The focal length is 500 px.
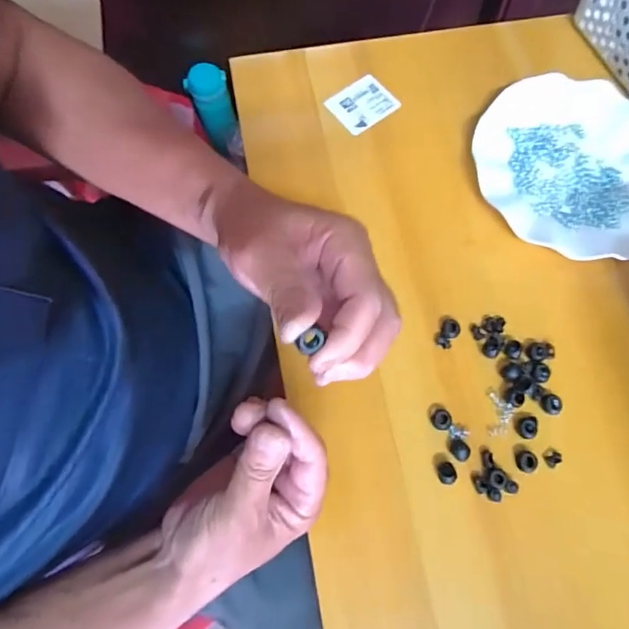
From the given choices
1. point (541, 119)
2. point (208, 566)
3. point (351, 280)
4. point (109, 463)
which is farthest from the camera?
point (541, 119)

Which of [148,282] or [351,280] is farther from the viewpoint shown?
[148,282]

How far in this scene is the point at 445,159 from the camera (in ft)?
1.444

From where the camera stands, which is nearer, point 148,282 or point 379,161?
point 148,282

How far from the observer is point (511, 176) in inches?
16.94

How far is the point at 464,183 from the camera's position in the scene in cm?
43.2

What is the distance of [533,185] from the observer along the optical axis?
427mm

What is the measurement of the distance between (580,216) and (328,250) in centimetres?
28.3

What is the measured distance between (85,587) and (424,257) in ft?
1.100

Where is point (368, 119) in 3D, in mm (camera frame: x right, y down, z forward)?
(54, -189, 463)

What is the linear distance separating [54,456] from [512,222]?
371 millimetres

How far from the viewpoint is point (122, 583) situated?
0.318 metres

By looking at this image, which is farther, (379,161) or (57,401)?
(379,161)

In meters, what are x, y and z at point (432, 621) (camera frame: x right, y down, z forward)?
(0.090, 0.227, 0.379)

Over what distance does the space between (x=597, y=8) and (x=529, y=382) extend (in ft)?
1.235

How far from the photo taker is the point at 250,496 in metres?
0.288

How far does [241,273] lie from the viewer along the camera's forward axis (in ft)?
0.859

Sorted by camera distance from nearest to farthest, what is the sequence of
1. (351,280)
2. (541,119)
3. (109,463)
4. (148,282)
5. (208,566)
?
(351,280), (208,566), (109,463), (148,282), (541,119)

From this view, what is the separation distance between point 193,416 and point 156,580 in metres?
0.159

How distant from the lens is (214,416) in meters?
0.465

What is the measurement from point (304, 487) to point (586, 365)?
10.97 inches

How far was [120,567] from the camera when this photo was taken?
325mm

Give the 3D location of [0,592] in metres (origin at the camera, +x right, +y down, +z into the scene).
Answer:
(-0.184, 0.163, 0.327)
